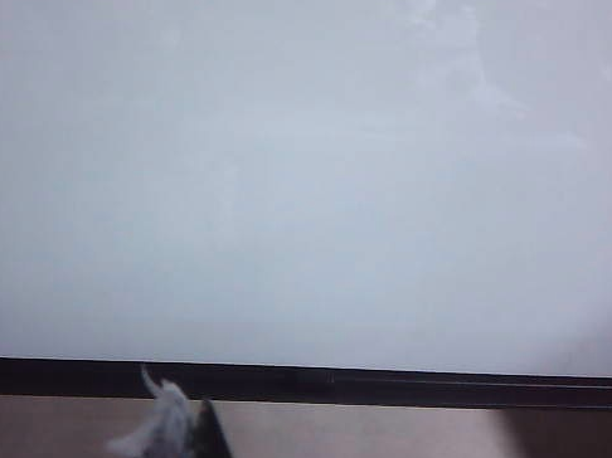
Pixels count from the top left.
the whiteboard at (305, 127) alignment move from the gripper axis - 2 in right, 3 in down
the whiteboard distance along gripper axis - 12 in
